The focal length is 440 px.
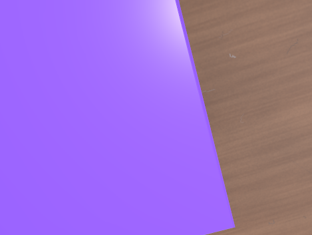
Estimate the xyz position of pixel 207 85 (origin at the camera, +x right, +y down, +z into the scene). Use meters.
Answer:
(0.018, -0.011, 0.151)

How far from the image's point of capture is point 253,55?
14.7cm

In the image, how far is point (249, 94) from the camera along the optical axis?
15.3 cm

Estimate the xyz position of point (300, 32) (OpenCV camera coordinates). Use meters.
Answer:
(0.048, -0.028, 0.145)

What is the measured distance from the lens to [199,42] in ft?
0.475

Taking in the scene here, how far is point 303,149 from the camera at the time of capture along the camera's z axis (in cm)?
16.3

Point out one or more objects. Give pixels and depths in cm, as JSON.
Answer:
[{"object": "box", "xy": [38, 111], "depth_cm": 10.6}]

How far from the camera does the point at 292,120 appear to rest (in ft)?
0.518

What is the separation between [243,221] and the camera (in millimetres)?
176

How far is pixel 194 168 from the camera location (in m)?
0.114

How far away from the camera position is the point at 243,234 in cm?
17.8
